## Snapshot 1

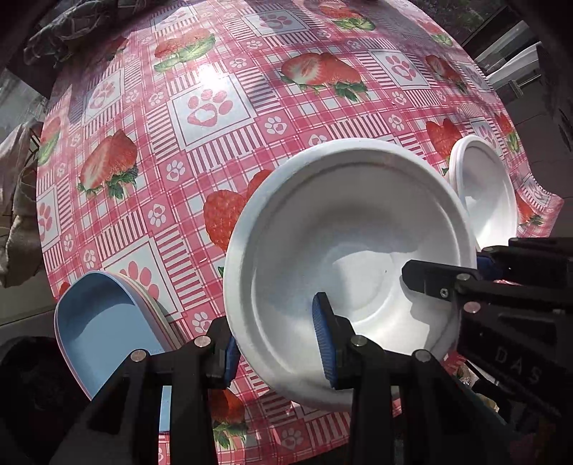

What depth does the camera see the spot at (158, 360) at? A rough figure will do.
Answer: 68 mm
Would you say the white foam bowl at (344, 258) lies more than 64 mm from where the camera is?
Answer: yep
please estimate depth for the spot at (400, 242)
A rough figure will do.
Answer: 137 mm
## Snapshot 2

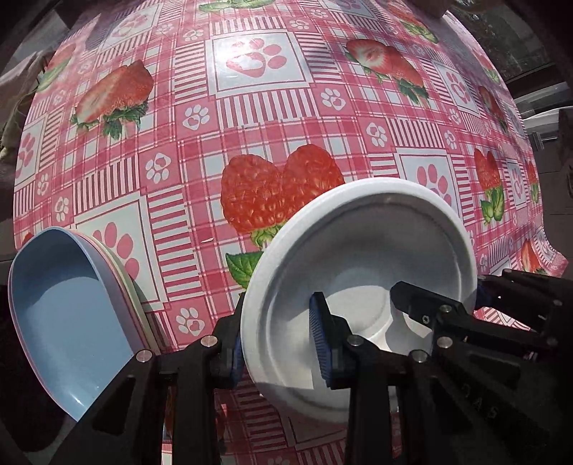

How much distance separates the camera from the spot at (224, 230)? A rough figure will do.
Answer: 148 mm
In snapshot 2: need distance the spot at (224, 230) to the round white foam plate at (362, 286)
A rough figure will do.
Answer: 103 mm
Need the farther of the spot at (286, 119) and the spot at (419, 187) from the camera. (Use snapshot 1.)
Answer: the spot at (286, 119)
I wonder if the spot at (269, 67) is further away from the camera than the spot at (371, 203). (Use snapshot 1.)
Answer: yep
